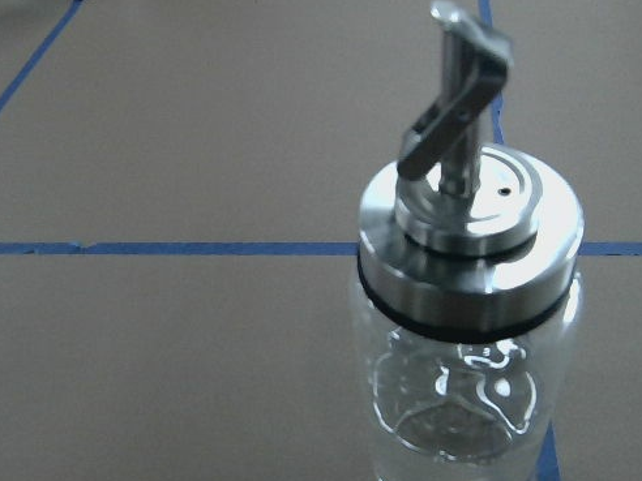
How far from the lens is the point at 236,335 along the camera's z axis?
0.323 m

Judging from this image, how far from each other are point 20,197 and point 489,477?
14.60 inches

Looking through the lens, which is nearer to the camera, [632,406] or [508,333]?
[508,333]

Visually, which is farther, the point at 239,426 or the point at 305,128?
the point at 305,128

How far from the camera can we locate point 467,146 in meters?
0.122

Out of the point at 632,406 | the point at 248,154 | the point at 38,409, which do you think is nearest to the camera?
the point at 632,406

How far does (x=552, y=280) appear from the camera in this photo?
126 millimetres

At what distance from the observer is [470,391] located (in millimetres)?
146

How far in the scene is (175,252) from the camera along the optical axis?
37.2 centimetres

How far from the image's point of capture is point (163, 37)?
1.851 ft

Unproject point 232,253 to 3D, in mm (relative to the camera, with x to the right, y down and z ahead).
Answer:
(-53, 8, 366)

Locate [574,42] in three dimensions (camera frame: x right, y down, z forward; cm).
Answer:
(20.6, -16.1, 48.9)

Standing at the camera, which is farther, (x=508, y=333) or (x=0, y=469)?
(x=0, y=469)

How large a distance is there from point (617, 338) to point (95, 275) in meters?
0.293

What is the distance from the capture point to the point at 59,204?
0.415m

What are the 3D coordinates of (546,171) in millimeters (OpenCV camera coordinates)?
(53, -16, 140)

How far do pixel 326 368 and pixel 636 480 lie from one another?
147mm

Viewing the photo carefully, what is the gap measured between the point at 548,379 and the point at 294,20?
47.9 centimetres

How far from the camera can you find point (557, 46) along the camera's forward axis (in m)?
0.488

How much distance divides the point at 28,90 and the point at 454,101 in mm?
499

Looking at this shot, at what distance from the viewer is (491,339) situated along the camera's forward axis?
0.433 ft

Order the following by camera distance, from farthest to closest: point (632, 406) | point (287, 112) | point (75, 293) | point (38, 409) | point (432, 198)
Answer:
1. point (287, 112)
2. point (75, 293)
3. point (38, 409)
4. point (632, 406)
5. point (432, 198)

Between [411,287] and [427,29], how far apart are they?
0.450 meters
